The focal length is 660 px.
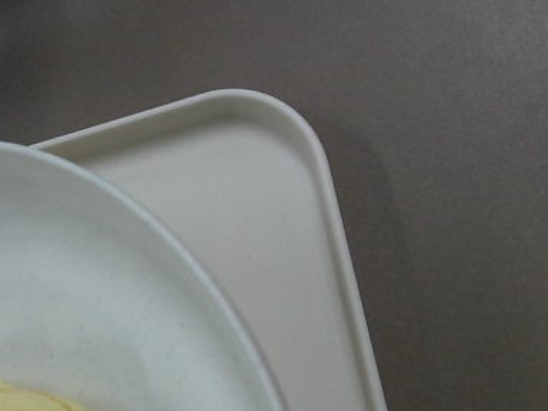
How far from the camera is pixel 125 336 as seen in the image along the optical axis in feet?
0.614

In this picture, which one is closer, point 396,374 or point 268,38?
point 396,374

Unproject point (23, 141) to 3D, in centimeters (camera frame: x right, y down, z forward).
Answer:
(-9.5, -2.4, 25.0)

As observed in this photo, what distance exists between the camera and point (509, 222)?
204mm

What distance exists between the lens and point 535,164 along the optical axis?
204 mm

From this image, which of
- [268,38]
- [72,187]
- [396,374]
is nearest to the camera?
[72,187]

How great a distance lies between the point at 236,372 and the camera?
174 mm

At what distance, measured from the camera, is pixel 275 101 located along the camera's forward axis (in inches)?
8.57

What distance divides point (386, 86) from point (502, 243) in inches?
2.43

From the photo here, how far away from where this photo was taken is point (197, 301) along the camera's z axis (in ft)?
0.591

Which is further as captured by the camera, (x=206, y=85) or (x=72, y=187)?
(x=206, y=85)

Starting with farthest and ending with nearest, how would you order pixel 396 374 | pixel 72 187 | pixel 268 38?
pixel 268 38 → pixel 396 374 → pixel 72 187

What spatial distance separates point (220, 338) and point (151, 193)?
0.243 feet

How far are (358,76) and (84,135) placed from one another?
3.86 inches

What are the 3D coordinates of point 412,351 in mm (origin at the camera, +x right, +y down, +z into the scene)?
(42, 45, 205)

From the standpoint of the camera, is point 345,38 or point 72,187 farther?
point 345,38

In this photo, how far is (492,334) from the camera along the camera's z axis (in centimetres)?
20.1

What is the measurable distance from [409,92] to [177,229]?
0.090 m

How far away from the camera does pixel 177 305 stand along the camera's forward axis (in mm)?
182

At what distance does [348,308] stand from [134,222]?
73 millimetres

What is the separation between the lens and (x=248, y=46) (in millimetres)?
233

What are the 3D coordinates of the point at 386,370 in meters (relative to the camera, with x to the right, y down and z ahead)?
(0.034, 0.050, 0.206)

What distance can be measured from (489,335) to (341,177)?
0.066 m
